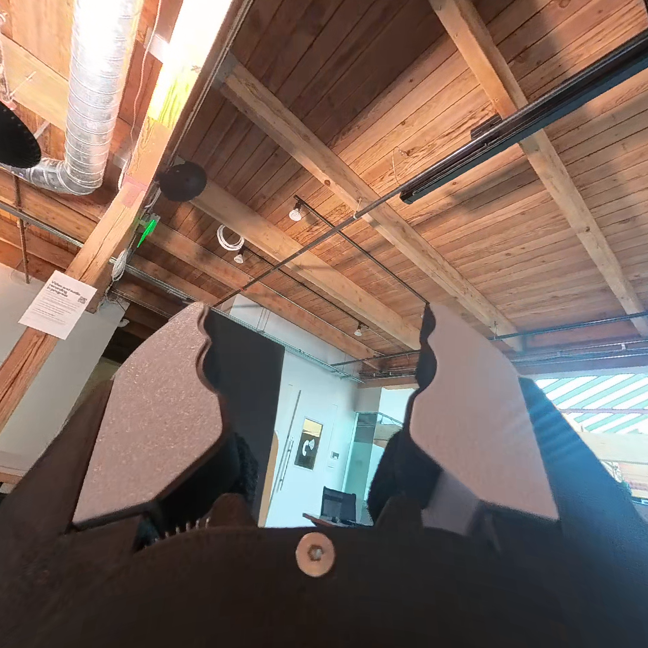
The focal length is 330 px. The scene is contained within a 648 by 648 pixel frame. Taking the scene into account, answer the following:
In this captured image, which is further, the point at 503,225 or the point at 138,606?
the point at 503,225

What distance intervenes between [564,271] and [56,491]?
415.9 centimetres

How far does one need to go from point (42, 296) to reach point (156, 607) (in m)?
2.974

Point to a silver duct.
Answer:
(94, 57)

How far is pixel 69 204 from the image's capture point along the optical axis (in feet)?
12.862

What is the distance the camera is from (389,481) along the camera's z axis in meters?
0.109

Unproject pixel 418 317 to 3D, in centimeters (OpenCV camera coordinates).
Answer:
(137.8, -8.9, 484.4)

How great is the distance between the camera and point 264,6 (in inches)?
79.11

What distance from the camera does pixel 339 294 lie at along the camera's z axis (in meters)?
4.227

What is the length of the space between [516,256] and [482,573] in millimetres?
3862

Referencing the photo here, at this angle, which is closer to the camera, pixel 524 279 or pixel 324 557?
pixel 324 557

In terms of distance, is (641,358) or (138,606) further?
(641,358)

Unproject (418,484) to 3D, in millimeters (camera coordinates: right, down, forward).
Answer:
(20, 35, 72)

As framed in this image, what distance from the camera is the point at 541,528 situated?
57 millimetres

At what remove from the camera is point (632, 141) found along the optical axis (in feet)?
7.240

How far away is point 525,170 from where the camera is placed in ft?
8.339

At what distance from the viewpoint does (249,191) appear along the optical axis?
340.7cm

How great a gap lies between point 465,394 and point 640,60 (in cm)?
232.3
